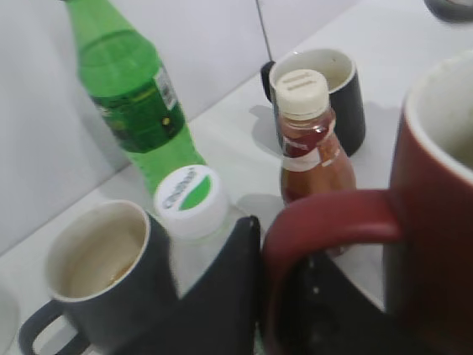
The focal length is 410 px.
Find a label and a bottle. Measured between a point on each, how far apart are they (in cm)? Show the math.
Label: pixel (144, 117), depth ≈ 31.5 cm
Bottle: pixel (122, 71), depth ≈ 29.3 cm
Gap in the image plane ≈ 3.3 cm
Depth gap = 31.5 - 29.3 = 2.2 cm
Straight-line distance = √(gap in the image plane² + depth gap²) = √(3.3² + 2.2²) = 4.0 cm
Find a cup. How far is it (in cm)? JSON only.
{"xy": [112, 300], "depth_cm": 26.2}
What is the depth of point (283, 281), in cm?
8.7
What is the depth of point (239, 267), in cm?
8.8
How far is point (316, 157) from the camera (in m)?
0.266
